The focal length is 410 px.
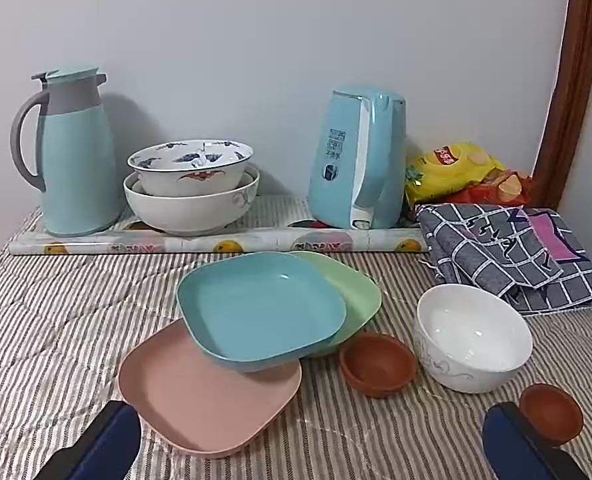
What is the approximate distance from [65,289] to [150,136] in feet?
1.004

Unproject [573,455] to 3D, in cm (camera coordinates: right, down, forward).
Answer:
(26.8, 20.0, 28.6)

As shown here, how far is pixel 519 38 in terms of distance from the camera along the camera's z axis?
24.67 inches

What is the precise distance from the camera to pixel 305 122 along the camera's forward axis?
0.676m

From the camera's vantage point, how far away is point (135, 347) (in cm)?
34.7

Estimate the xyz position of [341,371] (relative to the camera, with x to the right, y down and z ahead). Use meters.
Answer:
(0.043, 0.127, 0.379)

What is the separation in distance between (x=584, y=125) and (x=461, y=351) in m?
0.591

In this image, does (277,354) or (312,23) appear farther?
(312,23)

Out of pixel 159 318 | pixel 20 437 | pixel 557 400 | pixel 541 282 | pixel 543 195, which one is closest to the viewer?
pixel 20 437

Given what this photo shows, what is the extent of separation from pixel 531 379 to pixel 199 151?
1.897 ft

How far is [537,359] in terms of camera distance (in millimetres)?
402

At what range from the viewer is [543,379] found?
37.5 cm

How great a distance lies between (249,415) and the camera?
1.052 ft

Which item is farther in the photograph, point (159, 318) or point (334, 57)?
point (334, 57)

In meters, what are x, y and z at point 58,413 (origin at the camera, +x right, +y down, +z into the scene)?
(-0.219, 0.149, 0.302)

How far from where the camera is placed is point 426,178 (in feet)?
2.087

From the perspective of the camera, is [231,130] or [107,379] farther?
[231,130]

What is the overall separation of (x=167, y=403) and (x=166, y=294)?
0.160 meters

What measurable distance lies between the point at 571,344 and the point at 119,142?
0.746m

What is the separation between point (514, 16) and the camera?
60.4cm

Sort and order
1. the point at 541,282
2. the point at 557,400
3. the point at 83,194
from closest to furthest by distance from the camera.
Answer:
the point at 557,400 < the point at 541,282 < the point at 83,194

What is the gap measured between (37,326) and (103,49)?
0.441 m

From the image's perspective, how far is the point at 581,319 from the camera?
1.542 ft
